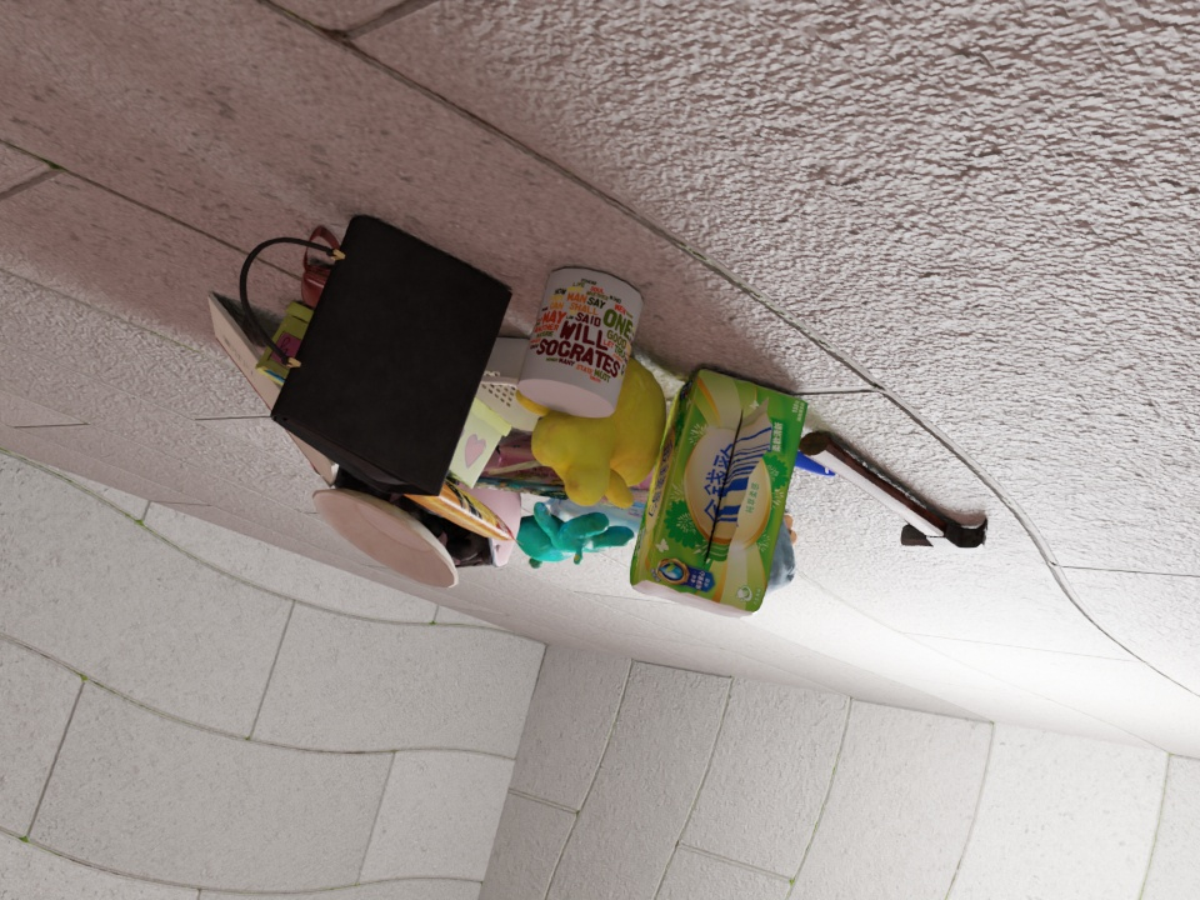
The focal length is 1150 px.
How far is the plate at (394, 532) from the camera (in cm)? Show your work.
Endpoints: (313, 493), (458, 582)
Physical size ≈ 19.0 cm
Size in pixels = sqrt((458 - 313)^2 + (582 - 493)^2) = 170 px
Distance = focal length * physical size / size in pixels = 1150 * 19.0 / 170 = 128.5 cm
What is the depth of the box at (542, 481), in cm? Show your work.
Endpoints: (491, 455), (648, 487)
Physical size ≈ 16.9 cm
Size in pixels = sqrt((648 - 491)^2 + (487 - 455)^2) = 160 px
Distance = focal length * physical size / size in pixels = 1150 * 16.9 / 160 = 121.5 cm
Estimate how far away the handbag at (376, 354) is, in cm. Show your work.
Endpoints: (441, 249), (344, 471)
Physical size ≈ 18.0 cm
Size in pixels = sqrt((441 - 344)^2 + (471 - 249)^2) = 242 px
Distance = focal length * physical size / size in pixels = 1150 * 18.0 / 242 = 85.5 cm
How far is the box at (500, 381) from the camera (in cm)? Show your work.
Endpoints: (291, 304), (523, 426)
Physical size ≈ 24.4 cm
Size in pixels = sqrt((523 - 291)^2 + (426 - 304)^2) = 262 px
Distance = focal length * physical size / size in pixels = 1150 * 24.4 / 262 = 107.1 cm
